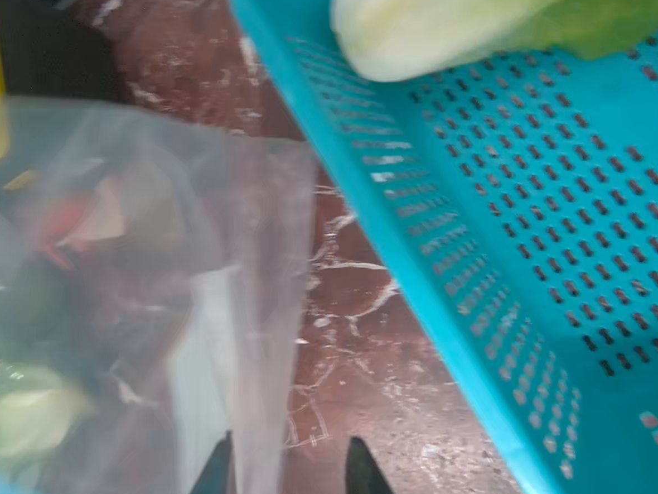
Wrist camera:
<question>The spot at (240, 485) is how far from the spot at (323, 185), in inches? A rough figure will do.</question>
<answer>About 10 in apart.</answer>
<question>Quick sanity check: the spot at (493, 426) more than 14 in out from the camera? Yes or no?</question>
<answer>No</answer>
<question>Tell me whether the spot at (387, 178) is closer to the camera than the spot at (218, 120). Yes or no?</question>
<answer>Yes</answer>
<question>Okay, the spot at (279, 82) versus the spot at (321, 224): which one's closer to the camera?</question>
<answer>I'd say the spot at (279, 82).</answer>
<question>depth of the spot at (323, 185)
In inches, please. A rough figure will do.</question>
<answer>Its depth is about 12 in.</answer>
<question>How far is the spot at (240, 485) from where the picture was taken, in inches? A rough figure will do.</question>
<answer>13 in or so.</answer>
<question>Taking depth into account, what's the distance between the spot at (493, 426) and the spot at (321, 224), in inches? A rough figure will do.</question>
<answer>Estimated: 7 in.</answer>
